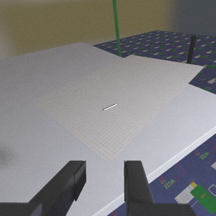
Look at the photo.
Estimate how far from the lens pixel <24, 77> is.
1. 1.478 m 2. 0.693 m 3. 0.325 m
2

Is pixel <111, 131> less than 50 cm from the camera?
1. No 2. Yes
2

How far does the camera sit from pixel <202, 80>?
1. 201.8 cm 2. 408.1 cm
1

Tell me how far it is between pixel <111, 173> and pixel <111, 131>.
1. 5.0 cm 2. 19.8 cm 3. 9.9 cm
3

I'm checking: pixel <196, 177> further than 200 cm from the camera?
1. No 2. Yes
1

